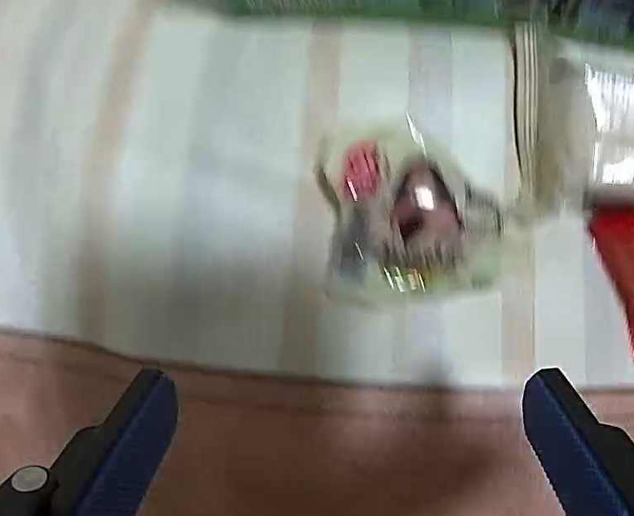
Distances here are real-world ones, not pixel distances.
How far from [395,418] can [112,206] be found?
134 mm

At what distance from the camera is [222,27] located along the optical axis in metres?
0.194

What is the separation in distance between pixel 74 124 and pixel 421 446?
18.8cm

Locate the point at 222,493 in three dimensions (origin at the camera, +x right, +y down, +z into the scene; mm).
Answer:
(-37, 91, 180)

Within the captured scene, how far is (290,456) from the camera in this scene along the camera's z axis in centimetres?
18.1

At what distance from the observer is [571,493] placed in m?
0.081

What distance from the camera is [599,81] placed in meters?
0.169

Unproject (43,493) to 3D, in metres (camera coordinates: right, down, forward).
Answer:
(-0.045, 0.039, 0.068)

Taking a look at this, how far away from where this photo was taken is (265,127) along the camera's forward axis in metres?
0.189

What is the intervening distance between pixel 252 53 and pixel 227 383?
0.128 metres

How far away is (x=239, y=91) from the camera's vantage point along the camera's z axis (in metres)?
0.191

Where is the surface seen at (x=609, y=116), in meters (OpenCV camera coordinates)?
(0.112, -0.054, 0.168)

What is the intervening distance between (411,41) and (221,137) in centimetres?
8.6

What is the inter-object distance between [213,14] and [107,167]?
78 mm

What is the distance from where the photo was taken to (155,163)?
0.189 m

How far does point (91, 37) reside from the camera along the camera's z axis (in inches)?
7.67

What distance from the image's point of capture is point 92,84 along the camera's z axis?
19.2 centimetres

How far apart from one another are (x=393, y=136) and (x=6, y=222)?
0.163 m
